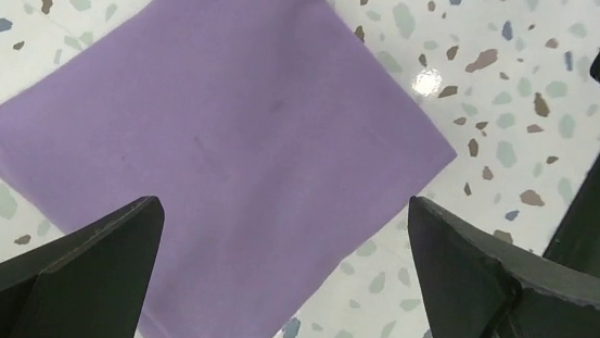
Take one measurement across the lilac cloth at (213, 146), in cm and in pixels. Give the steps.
Physical size: about 23.2 cm
Edges: (120, 27), (320, 284)
Size in pixels = sqrt((320 - 120)^2 + (284 - 27)^2) = 326 px
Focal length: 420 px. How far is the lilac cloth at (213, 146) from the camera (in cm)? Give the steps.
Distance = focal length * physical size / size in pixels = 420 * 23.2 / 326 = 29.9 cm
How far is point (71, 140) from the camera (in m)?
0.29
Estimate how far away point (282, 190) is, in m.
0.30
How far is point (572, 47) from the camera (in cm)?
34.4
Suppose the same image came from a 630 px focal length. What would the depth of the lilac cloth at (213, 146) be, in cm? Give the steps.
Distance = focal length * physical size / size in pixels = 630 * 23.2 / 326 = 44.8 cm
